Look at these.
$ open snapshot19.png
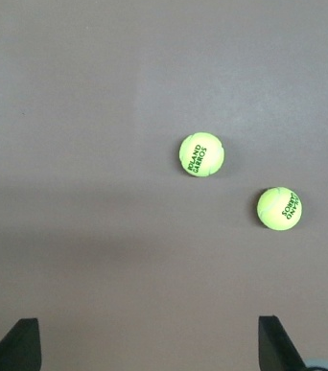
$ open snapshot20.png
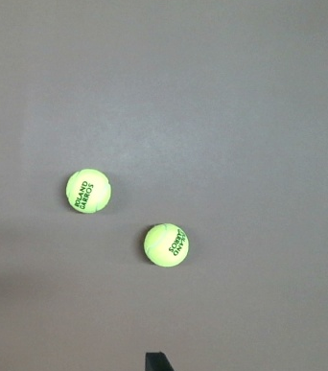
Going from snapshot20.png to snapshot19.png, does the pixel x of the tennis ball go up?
Yes
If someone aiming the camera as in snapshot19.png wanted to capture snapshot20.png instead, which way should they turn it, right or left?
Right
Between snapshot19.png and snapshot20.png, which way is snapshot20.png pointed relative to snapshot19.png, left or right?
Right
